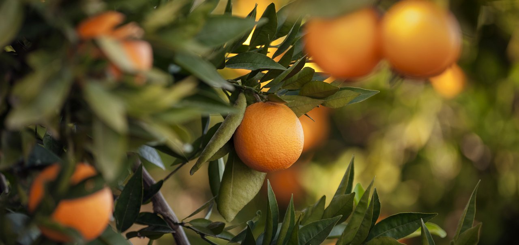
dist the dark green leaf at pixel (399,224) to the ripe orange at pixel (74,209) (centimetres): 46.3
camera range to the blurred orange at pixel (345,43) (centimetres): 62.2
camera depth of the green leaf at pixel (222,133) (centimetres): 85.1
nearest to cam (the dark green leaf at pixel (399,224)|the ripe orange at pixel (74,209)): ripe orange
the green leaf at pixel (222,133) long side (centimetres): 10.7
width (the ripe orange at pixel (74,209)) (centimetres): 7.6
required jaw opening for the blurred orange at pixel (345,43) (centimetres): 6.3
